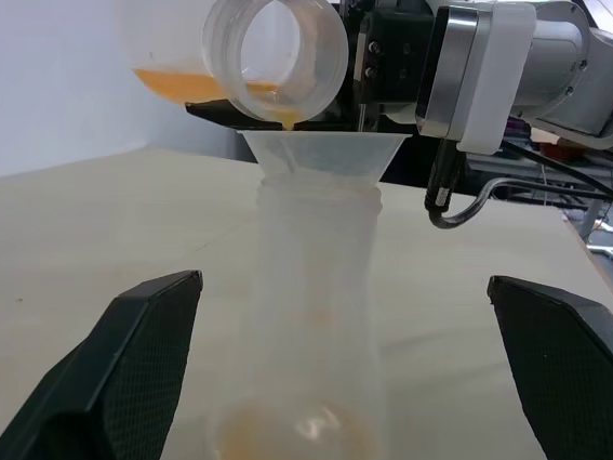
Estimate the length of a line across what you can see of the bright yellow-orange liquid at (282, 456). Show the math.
Physical size ≈ 7.7 cm
Endpoints: (217, 457), (375, 455)
Size in the image = √((375 - 217)² + (457 - 455)²) = 158 px
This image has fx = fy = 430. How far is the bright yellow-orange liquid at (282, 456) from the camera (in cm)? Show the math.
Depth = focal length × physical size / size in the image = 430 × 7.7 / 158 = 21.0 cm
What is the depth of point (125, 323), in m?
0.07
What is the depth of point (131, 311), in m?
0.07
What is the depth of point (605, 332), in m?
0.07
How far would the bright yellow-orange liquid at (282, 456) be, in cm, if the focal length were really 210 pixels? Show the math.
Depth = focal length × physical size / size in the image = 210 × 7.7 / 158 = 10.2 cm
